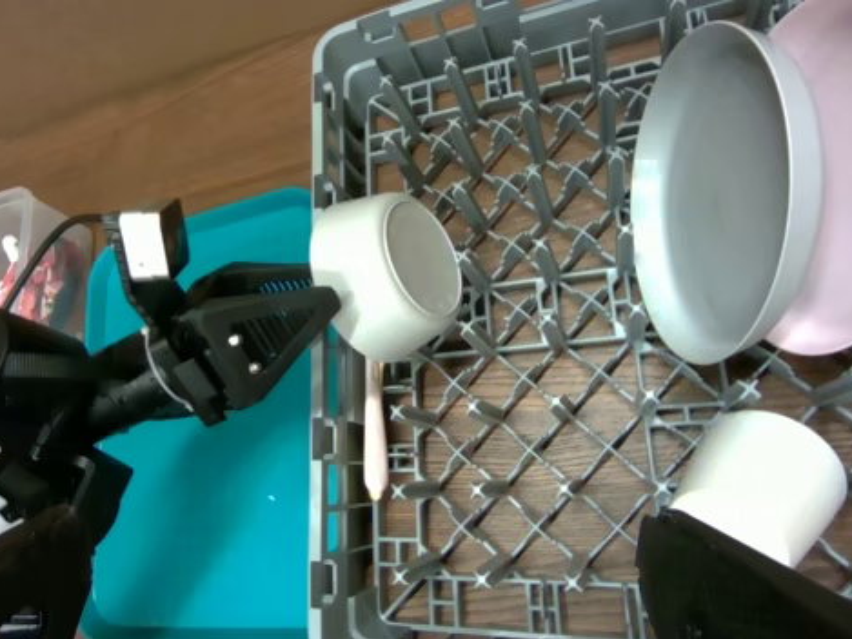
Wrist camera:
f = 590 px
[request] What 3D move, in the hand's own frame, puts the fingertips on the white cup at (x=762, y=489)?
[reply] 196 millimeters to the right; 124 millimeters down; 159 millimeters forward
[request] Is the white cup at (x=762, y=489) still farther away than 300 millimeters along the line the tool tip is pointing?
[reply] no
